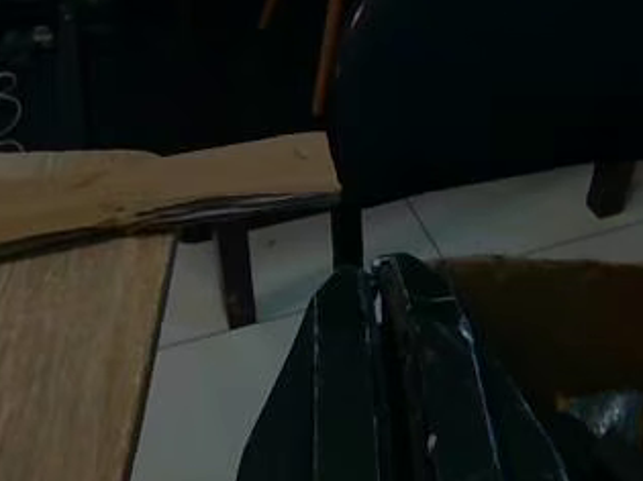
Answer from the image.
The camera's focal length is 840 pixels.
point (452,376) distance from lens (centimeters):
8.1
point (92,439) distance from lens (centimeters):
24.7
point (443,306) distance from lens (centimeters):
9.1
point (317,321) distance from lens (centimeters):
9.2
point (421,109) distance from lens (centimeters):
55.1
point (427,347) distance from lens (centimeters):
8.5
